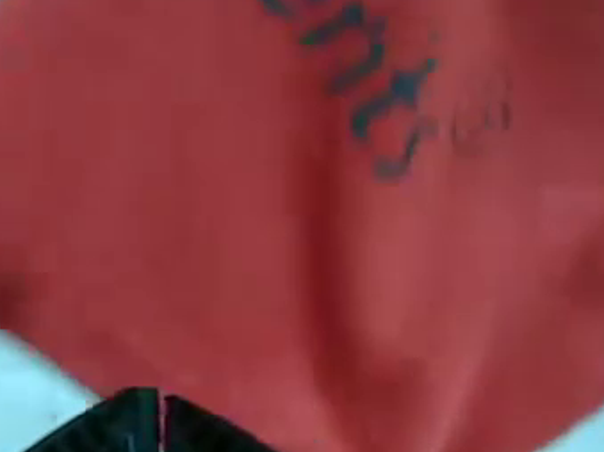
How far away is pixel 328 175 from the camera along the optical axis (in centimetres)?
16.1

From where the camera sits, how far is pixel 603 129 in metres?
0.169

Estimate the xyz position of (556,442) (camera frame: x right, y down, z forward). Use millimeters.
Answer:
(61, 52, 199)

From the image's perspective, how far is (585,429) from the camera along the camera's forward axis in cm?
19.8

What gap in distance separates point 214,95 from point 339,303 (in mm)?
51

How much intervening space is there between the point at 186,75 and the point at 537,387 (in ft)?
0.353

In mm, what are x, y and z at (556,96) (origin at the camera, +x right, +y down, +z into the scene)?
(48, -24, 165)

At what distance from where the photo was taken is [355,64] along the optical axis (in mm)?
155

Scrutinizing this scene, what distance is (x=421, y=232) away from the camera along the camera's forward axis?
16.9cm

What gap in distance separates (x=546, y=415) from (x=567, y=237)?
0.147 ft

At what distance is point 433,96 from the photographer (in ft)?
0.524

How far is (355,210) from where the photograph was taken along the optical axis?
165mm

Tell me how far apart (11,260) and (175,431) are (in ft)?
0.188

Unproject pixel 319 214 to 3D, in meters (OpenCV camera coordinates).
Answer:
(0.003, -0.002, 0.164)

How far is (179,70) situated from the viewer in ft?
0.477

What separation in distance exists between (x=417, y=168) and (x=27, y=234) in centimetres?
7.7

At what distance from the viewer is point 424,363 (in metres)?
0.179

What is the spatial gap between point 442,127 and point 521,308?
0.153 feet
